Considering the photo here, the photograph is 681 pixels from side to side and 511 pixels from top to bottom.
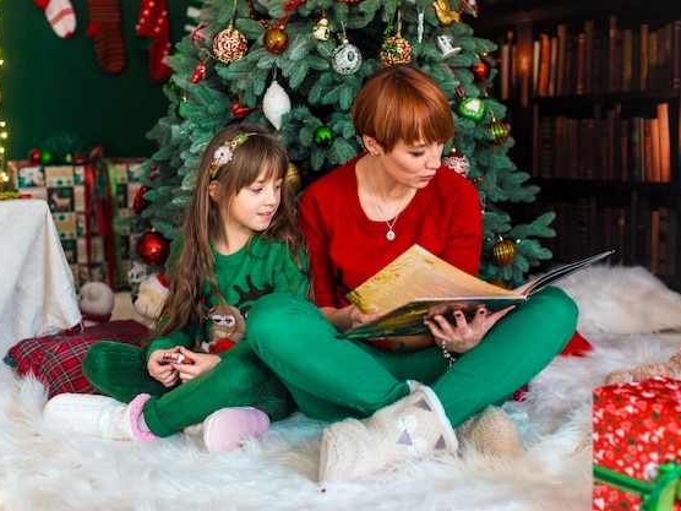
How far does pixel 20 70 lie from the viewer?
402 centimetres

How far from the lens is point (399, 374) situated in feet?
5.87

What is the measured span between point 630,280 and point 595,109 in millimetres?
824

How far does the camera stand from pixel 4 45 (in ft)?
13.0

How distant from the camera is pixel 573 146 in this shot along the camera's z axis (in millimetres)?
3665

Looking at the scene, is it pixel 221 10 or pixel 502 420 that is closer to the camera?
pixel 502 420

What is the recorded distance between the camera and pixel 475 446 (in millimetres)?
1607

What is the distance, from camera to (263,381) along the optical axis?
1.75 metres

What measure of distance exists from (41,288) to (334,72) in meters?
0.94

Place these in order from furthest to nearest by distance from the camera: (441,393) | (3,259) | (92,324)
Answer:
(92,324), (3,259), (441,393)

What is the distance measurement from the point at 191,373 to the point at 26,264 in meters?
0.84

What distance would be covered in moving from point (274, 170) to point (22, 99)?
8.31ft

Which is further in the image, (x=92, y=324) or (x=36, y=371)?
(x=92, y=324)

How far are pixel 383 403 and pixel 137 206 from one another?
160 cm

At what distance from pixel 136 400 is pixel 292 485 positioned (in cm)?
45

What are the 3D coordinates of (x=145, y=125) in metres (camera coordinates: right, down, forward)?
(-0.91, -0.60, 4.34)

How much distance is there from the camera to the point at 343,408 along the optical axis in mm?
1742

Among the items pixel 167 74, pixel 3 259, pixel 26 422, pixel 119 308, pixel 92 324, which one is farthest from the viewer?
pixel 167 74

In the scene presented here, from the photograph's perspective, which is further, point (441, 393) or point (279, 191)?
point (279, 191)

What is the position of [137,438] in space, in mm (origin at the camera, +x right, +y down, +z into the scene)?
(-384, 346, 1768)

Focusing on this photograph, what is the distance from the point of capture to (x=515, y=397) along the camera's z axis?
1.98 meters

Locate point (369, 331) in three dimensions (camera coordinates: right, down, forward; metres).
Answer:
(0.05, 0.13, 1.60)

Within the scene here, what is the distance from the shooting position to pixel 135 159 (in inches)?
153
